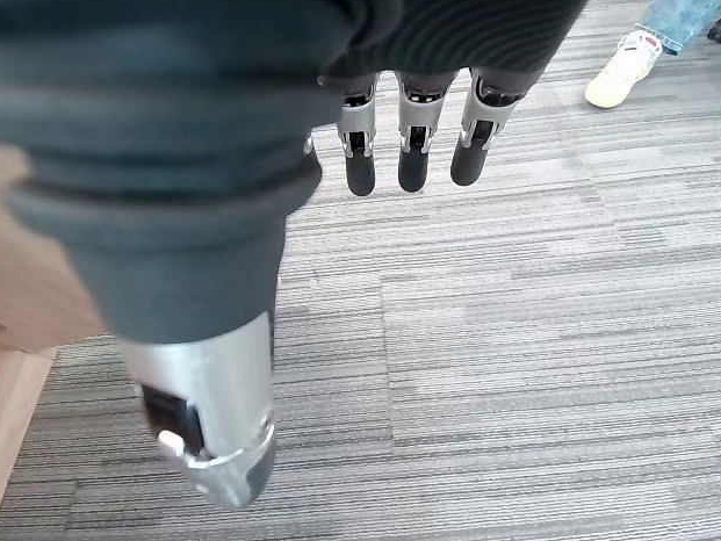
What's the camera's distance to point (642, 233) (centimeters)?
In this image, the depth of point (642, 233) is roughly 67.6 cm.
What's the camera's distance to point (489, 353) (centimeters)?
In this image, the depth of point (489, 353) is roughly 57.6 cm.
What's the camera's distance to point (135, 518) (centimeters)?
In this image, the depth of point (135, 518) is roughly 47.4 cm.
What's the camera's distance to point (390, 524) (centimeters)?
In this image, the depth of point (390, 524) is roughly 46.6 cm.
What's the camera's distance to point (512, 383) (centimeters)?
In this image, the depth of point (512, 383) is roughly 55.2 cm.
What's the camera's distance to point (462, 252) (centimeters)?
In this image, the depth of point (462, 252) is roughly 67.2 cm.
